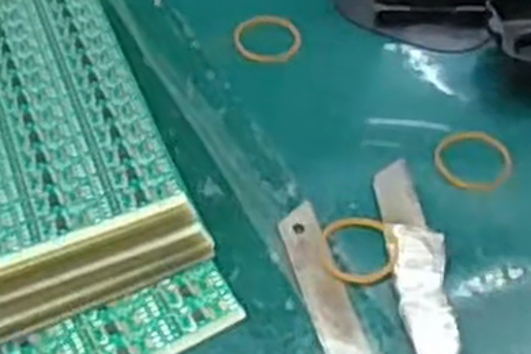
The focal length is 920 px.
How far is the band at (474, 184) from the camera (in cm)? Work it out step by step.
Opposite edges: (433, 161), (512, 161)
Physical span ~ 3.5 cm
Apparent span = 512 - 433 = 79 px
Depth = focal length * physical span / apparent span = 920 * 3.5 / 79 = 40.8 cm
